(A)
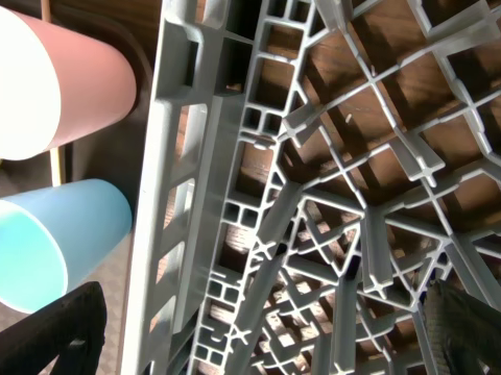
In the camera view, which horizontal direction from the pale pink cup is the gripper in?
Right

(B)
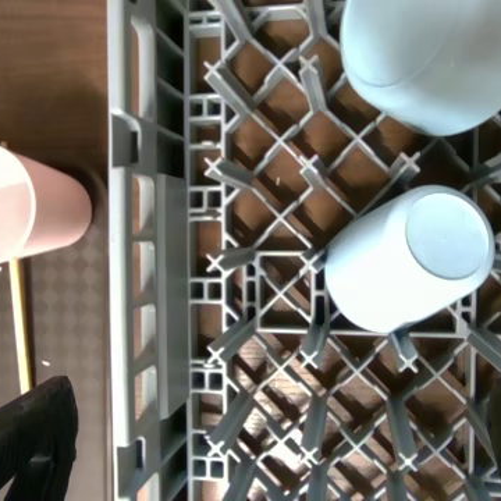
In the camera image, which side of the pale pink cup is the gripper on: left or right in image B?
Right

